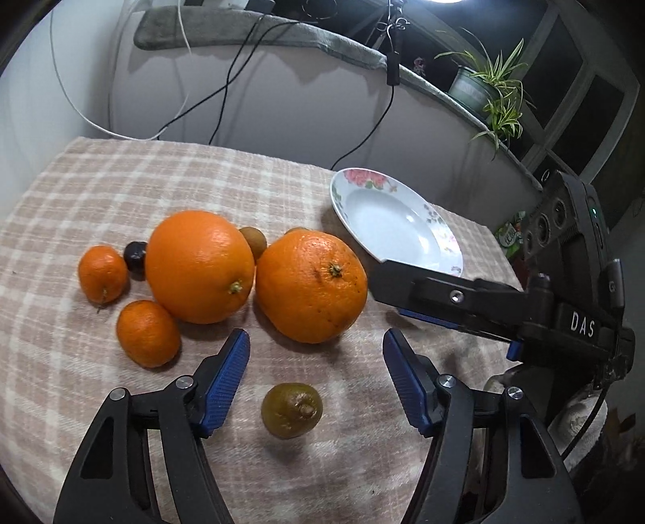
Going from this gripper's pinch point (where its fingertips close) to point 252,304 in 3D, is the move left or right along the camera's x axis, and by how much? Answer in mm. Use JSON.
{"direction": "left", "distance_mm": 46}

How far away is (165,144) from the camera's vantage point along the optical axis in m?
0.23

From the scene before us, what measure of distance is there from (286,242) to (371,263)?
0.12m

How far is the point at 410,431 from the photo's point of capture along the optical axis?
0.14 metres

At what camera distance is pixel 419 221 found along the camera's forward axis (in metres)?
0.30

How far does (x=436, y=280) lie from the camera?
85 mm

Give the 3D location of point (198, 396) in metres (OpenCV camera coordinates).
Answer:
(-0.040, 0.043, 0.069)

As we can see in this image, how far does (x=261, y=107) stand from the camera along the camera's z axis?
1.184 ft

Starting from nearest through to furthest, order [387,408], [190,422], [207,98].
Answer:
[190,422]
[387,408]
[207,98]

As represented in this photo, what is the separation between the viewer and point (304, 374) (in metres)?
0.15

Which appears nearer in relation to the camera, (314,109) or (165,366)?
(165,366)

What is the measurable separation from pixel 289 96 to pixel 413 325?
0.40 metres

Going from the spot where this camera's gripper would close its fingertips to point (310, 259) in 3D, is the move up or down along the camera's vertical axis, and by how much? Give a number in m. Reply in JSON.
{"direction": "up", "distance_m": 0.039}

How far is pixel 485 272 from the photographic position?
342mm

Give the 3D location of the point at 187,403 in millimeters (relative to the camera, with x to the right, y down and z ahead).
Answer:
(-43, 45, 65)

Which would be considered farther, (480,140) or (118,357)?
(480,140)

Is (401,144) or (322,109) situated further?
(401,144)

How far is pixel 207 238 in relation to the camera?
0.379ft

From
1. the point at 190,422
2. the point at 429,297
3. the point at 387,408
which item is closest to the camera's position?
the point at 190,422

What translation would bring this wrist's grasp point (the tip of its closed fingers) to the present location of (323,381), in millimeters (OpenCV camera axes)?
(4, 39, 19)

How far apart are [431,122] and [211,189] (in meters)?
0.46

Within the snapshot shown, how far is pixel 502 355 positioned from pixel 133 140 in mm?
541

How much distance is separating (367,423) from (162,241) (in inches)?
6.56

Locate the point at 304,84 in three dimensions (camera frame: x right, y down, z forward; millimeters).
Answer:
(-23, -313, 339)

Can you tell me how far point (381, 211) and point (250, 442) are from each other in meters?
0.28

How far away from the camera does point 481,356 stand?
21.8cm

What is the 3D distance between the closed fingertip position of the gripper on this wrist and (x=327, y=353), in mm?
42
